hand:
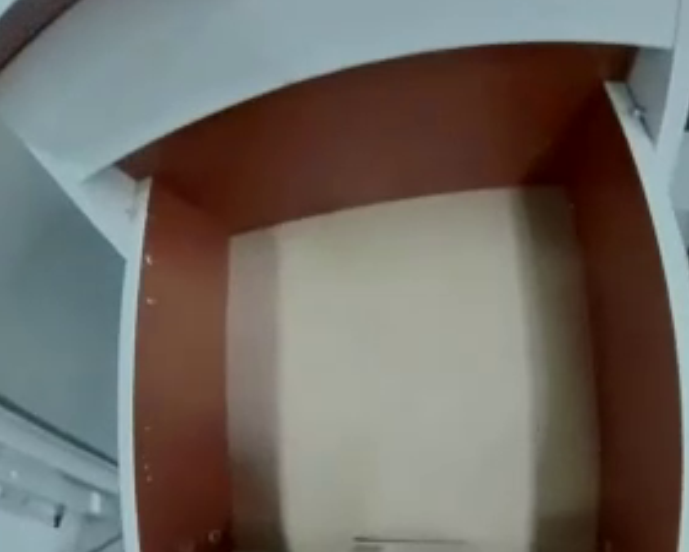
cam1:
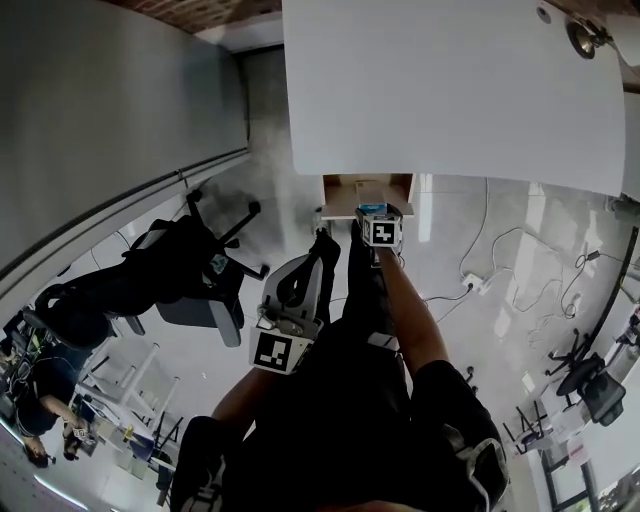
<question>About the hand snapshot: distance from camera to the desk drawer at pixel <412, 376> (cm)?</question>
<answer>roughly 24.8 cm</answer>
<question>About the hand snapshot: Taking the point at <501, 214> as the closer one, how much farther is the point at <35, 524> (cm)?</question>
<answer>roughly 18.0 cm</answer>
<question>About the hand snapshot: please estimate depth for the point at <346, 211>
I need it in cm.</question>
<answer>roughly 30.8 cm</answer>
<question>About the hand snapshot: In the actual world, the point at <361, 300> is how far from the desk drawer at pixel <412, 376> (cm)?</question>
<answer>roughly 6.8 cm</answer>
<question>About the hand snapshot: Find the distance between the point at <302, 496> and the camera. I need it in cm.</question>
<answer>roughly 23.4 cm</answer>
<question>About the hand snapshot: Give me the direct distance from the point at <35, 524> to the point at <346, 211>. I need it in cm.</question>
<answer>roughly 75.8 cm</answer>
